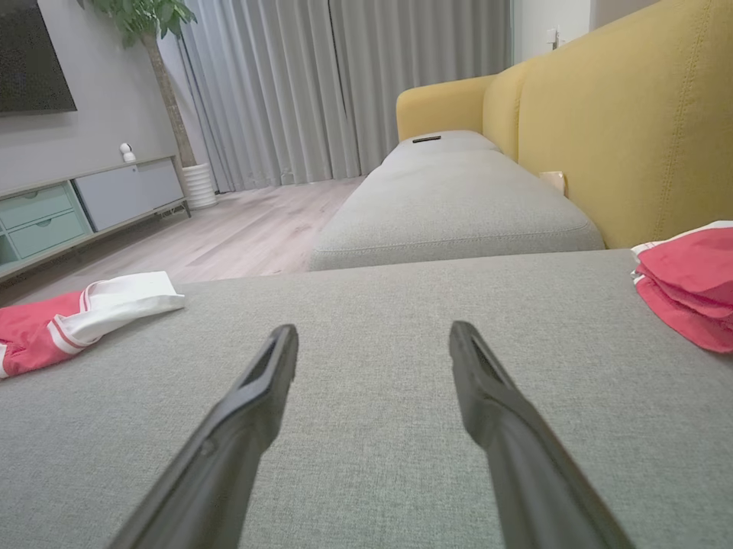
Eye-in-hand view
- How far does the camera sit from the point at (608,332)? [m]
- 0.28 meters
- What margin of depth does the point at (37,71) have over the point at (350,297)? [m]
- 1.91 meters
- What depth would a depth sensor at the camera report for the point at (431,257)? [m]
- 0.69 meters
- How much is the distance from the point at (320,181) to the point at (431,257)? [m]
- 3.55 meters
- Of the point at (10,93) and the point at (418,150), which is a longer way from the camera?
- the point at (10,93)
- What is the depth value of the point at (320,181)? [m]
- 4.06 meters
